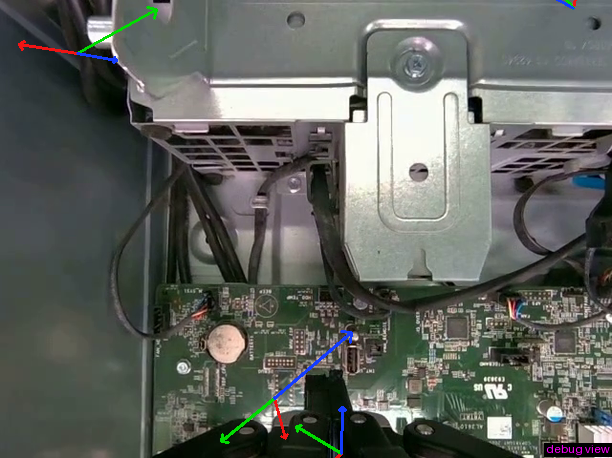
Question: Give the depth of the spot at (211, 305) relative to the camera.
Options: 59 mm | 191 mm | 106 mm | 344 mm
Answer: 191 mm

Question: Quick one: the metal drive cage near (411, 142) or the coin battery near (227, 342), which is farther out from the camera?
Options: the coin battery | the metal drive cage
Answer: the coin battery

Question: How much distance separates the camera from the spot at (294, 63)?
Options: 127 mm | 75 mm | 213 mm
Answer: 127 mm

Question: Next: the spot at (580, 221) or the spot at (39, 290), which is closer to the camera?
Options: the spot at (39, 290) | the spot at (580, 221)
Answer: the spot at (39, 290)

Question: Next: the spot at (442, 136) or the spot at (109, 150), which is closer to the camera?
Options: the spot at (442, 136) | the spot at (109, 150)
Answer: the spot at (442, 136)

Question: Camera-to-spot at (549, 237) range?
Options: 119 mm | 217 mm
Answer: 217 mm

